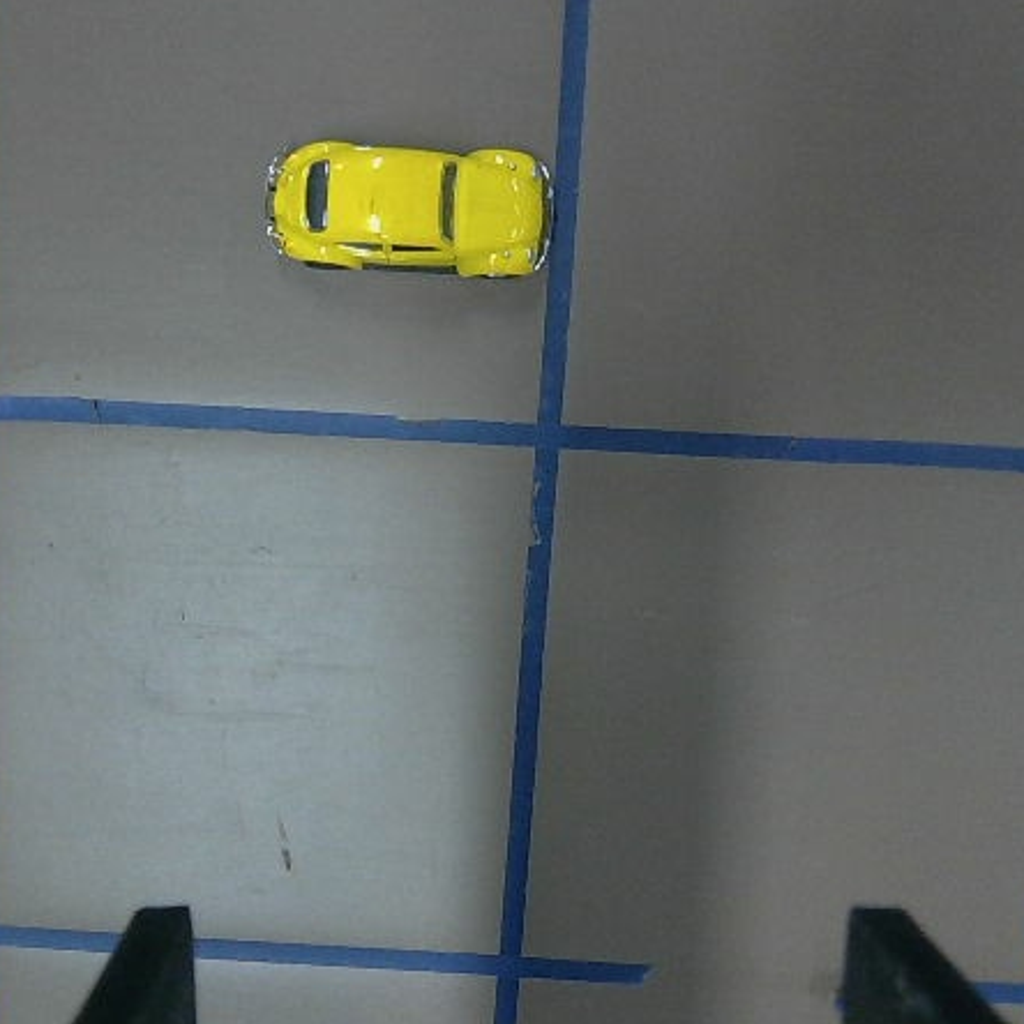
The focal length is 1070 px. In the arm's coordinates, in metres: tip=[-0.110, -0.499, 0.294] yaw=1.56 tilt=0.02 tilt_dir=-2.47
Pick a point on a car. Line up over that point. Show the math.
Car: pixel (354, 206)
Going straight down, the gripper lands at: (470, 613)
Gap right in the picture: about -0.043 m
Gap up in the picture: about 0.164 m
Picture right, in the arm's axes = (cos(yaw), sin(yaw)) = (cos(1.56), sin(1.56)) = (0.011, 1.000)
Picture up, in the arm's axes = (-sin(yaw), cos(yaw)) = (-1.000, 0.011)
Move = gap right * picture right + gap up * picture up = -0.043 * (0.011, 1.000) + 0.164 * (-1.000, 0.011) = (-0.164, -0.041) m
Target = tip + move = (-0.110, -0.499) + (-0.164, -0.041) = (-0.274, -0.540) m
Distance to move = sqrt((-0.164)^2 + (-0.041)^2) = 0.169 m
Lined up before moving (within 0.02 m)? 0.169 >= 0.02, so no
